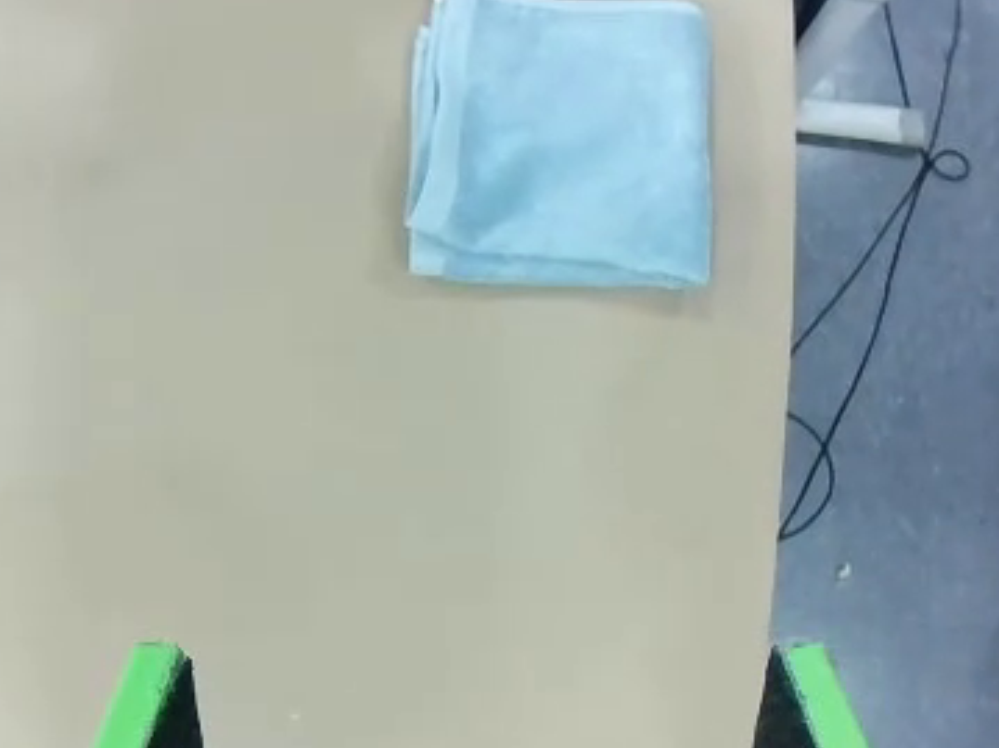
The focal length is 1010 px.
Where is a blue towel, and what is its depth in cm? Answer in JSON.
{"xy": [560, 171], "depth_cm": 56.2}
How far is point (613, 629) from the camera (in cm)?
56.8
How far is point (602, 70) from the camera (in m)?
0.568
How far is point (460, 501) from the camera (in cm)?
57.7
